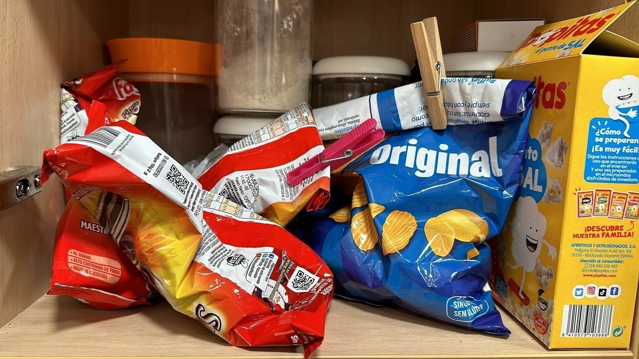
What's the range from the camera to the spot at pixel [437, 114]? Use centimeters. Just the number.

41.4

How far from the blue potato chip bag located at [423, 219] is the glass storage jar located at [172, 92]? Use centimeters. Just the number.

24.5

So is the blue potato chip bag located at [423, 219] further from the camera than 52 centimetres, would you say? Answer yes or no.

no

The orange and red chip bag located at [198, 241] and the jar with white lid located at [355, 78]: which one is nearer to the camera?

orange and red chip bag

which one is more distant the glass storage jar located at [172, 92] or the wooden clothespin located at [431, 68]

glass storage jar

